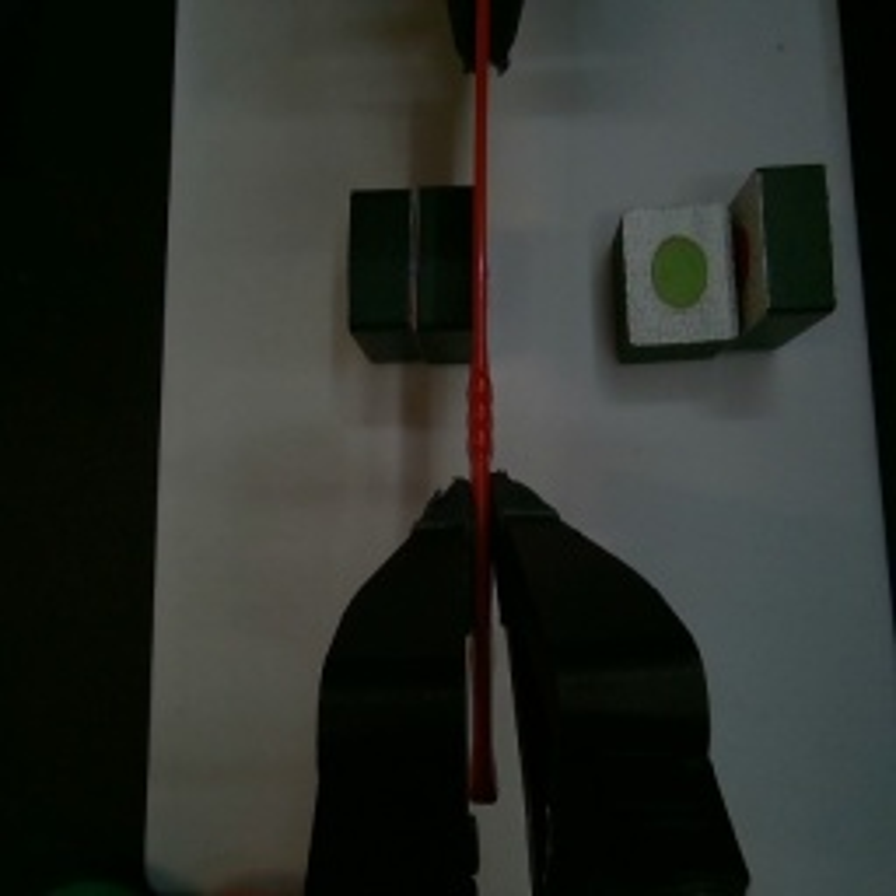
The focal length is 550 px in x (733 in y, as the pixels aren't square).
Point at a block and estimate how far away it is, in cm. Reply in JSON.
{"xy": [677, 299], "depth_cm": 18.8}
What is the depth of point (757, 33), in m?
0.219
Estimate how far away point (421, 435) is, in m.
0.215
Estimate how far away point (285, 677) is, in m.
0.210
